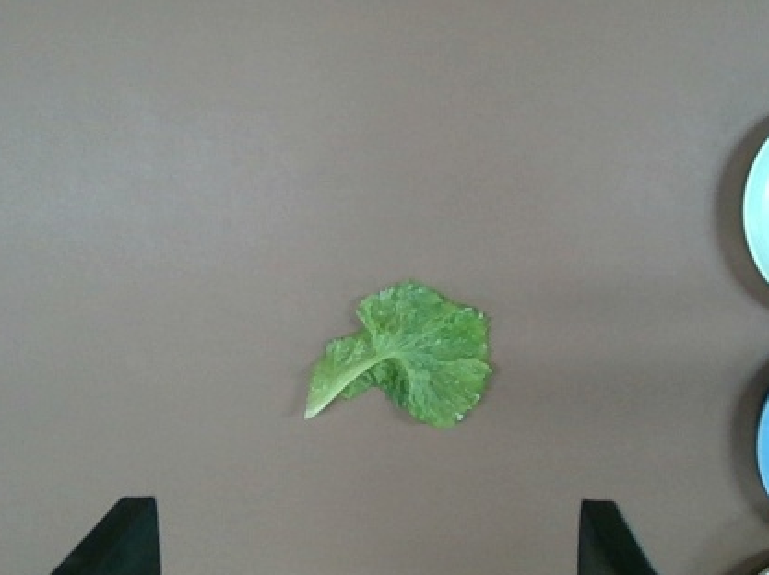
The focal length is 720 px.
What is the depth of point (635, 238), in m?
0.641
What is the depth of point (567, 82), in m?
0.630
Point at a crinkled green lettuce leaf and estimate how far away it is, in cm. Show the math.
Location: (421, 345)
Edge pixels: (326, 346), (488, 358)
Apparent size = sqrt((488 - 326)^2 + (358 - 346)^2) = 162 px
Physical size: about 14.4 cm
Depth = focal length * physical size / apparent size = 720 * 14.4 / 162 = 64.0 cm
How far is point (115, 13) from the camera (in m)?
0.611
